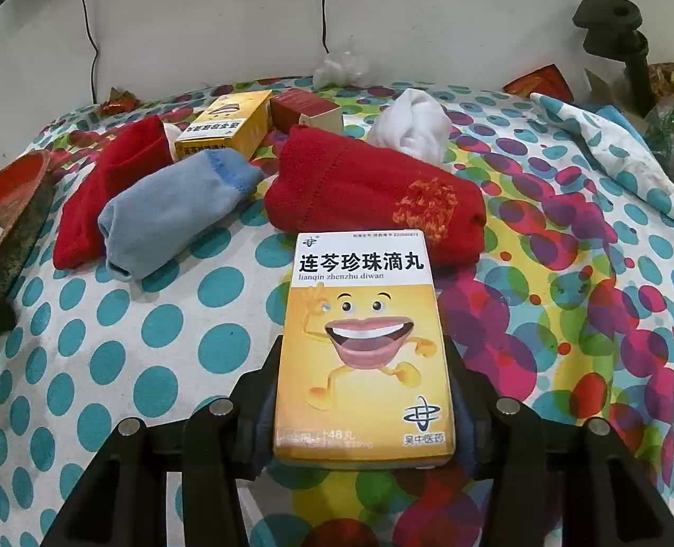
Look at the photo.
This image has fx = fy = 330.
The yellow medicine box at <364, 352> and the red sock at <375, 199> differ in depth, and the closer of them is the yellow medicine box.
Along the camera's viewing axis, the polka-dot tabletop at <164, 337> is 14 cm out.
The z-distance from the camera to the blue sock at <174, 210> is 14 cm.
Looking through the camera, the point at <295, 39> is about 30 cm away.
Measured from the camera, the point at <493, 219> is 17 cm away.
